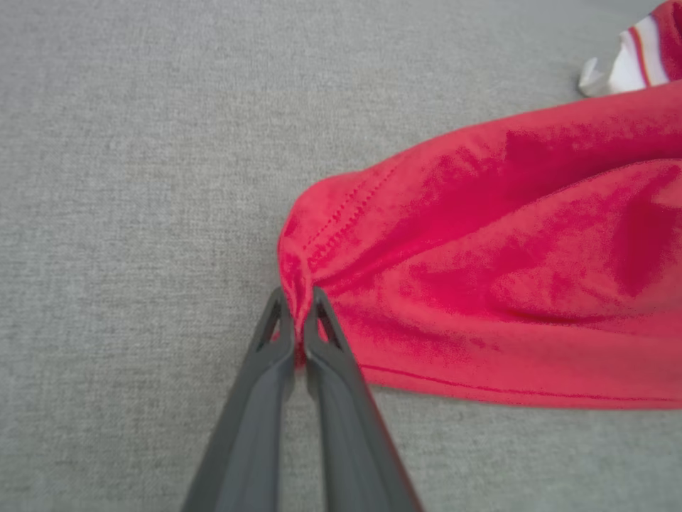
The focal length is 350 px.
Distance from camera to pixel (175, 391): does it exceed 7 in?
No.
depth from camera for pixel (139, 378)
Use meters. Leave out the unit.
0.096
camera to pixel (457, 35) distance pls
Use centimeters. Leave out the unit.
21.9
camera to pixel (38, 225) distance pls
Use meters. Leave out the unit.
0.107
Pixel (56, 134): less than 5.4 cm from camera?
No.
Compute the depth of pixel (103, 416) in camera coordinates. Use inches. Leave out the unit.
3.6
